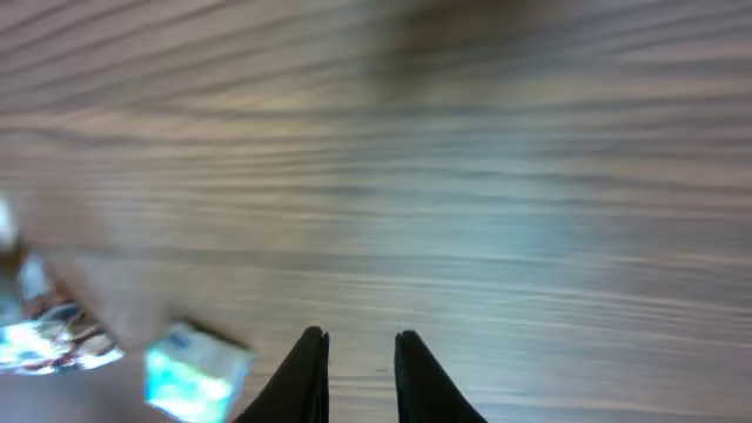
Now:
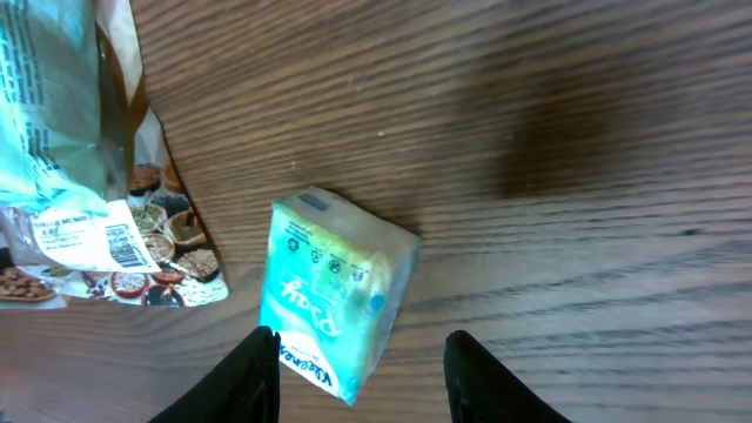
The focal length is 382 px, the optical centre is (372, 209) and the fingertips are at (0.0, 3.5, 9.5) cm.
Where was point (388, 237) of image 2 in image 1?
[228, 360]
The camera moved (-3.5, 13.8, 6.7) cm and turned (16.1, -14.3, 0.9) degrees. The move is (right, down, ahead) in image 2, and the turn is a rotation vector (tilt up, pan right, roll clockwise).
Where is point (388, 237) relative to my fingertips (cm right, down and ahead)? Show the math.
Match in image 1: (228, 360)
Lens distortion: small
With the camera's turn undone = (228, 360) rotated by (-16.1, 14.3, -0.9) degrees = (319, 490)
Parallax in y = 490 - 237 = 253 px
Pixels from centre = 490 - 209 = 281 px
Depth = (focal length * move down - pixels from centre * move ahead) / parallax = (382 * 13.8 - 281 * 6.7) / 253 = (5271.6 - 1882.7) / 253 = 3388.9 / 253 = 13.4 cm
Right of the camera = (x - centre x) * depth / focal length = (388 - 372) * 13.4 / 382 = 0.6 cm
Down from the camera = (y - centre y) * depth / focal length = (237 - 209) * 13.4 / 382 = 1.0 cm
Offset = (right, down, depth) - fingertips = (0.6, 1.0, 13.4) - (0.0, 3.5, 9.5) = (0.6, -2.5, 3.9) cm
Between the fingers? no
